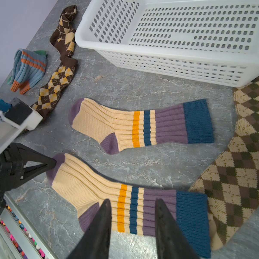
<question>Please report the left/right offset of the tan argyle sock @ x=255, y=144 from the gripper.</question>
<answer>17.8 centimeters to the right</answer>
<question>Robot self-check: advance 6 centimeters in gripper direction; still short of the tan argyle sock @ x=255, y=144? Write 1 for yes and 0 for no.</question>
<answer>1</answer>
